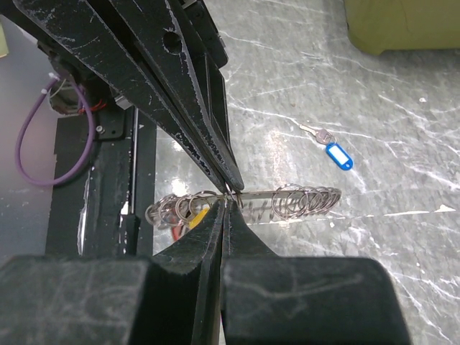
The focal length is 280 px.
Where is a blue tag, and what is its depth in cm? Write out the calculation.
Location: (334, 150)
Edge pixels: (329, 144), (350, 168)
Size in pixels = √((350 - 329)² + (168 - 144)²) = 32 px
Real size ≈ 4.8 cm
Distance = focal length · real size / size in pixels = 280 · 4.8 / 32 = 42.0 cm
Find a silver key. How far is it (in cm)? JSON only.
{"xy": [323, 136], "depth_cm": 43.8}
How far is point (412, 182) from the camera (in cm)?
41.0
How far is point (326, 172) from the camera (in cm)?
42.1
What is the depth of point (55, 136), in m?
0.458
